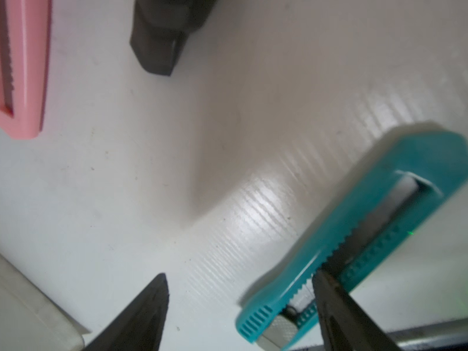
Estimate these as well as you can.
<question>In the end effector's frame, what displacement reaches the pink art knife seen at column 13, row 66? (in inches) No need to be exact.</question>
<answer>left: 4in, then up: 3in, then forward: 2in</answer>
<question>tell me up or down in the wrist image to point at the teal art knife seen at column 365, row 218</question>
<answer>up</answer>
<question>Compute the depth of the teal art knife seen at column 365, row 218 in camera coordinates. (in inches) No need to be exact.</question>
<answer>3in</answer>
